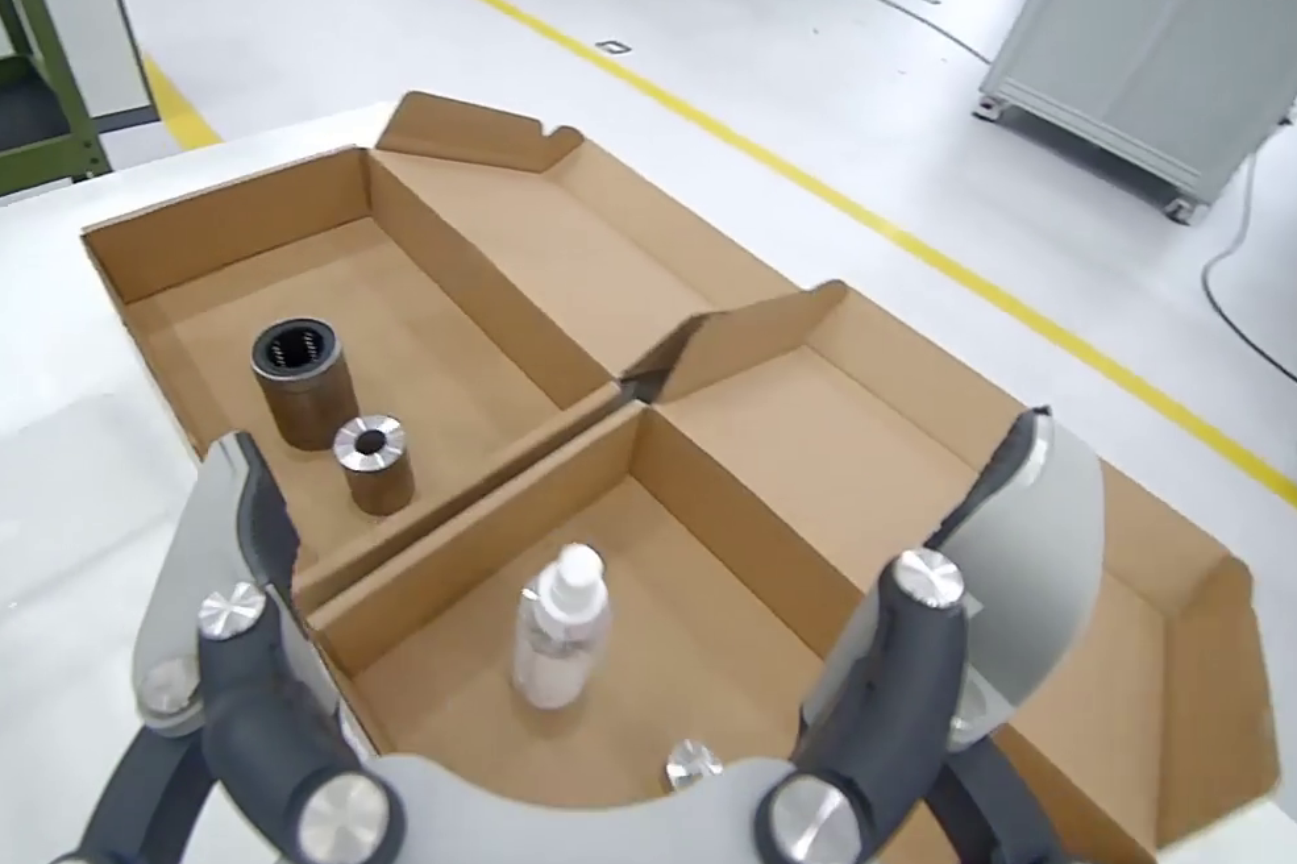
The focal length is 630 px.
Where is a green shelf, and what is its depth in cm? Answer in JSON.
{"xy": [29, 0], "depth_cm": 69.5}
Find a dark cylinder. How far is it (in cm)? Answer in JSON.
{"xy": [298, 386], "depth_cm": 35.5}
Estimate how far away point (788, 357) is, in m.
0.477
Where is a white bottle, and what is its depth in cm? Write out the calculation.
Pixel: (562, 630)
Opposite edges: (515, 620), (607, 633)
Span in pixels = √((607 - 515)² + (633 - 620)²) = 93 px
Physical span ≈ 3.8 cm
Depth = focal length · physical span / span in pixels = 630 · 3.8 / 93 = 25.7 cm
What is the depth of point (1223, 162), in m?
1.809
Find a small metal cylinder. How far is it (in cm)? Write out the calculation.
Pixel: (374, 469)
Opposite edges: (346, 477), (407, 452)
Span in pixels = √((407 - 346)² + (477 - 452)²) = 66 px
Physical span ≈ 3.5 cm
Depth = focal length · physical span / span in pixels = 630 · 3.5 / 66 = 33.4 cm
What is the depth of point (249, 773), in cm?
6.6
